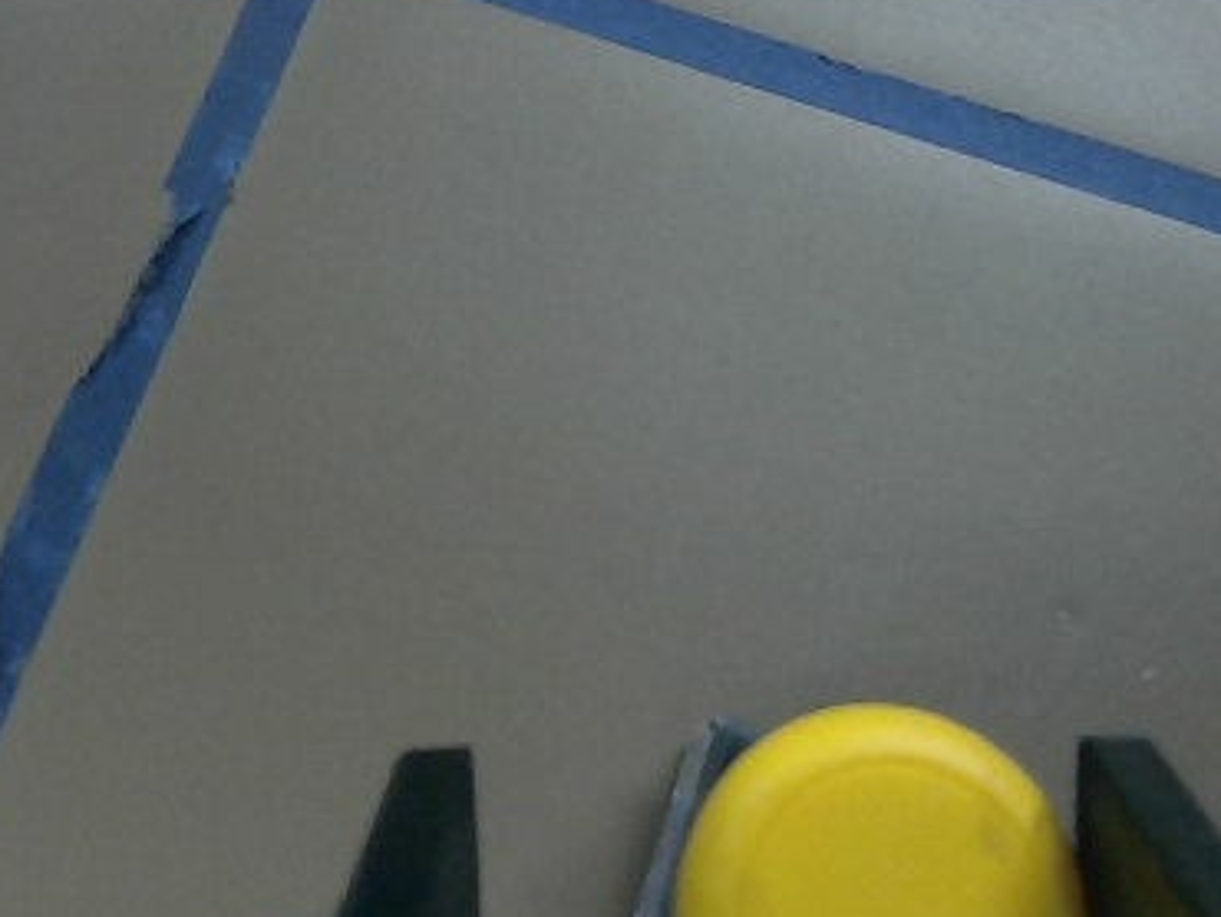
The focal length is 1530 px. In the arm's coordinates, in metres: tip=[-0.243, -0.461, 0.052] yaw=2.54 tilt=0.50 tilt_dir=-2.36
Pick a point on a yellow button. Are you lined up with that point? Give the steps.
Yellow button: pixel (882, 895)
Spot straight below the gripper: (772, 830)
Offset right in the image ≈ 0.007 m
Offset up in the image ≈ -0.006 m
Image right, in the arm's axes = (cos(yaw), sin(yaw)) = (cos(2.54), sin(2.54)) = (-0.824, 0.566)
Image up, in the arm's axes = (-sin(yaw), cos(yaw)) = (-0.566, -0.824)
Move = offset right · image right + offset up · image up = 0.007 · (-0.824, 0.566) + (-0.006) · (-0.566, -0.824) = (-0.002, 0.009) m
New position = tip + move = (-0.243, -0.461) + (-0.002, 0.009) = (-0.245, -0.452) m
Length of the move = √((-0.002)² + 0.009²) = 0.009 m
Lined up (within 0.02 m)? 0.009 < 0.02, so yes
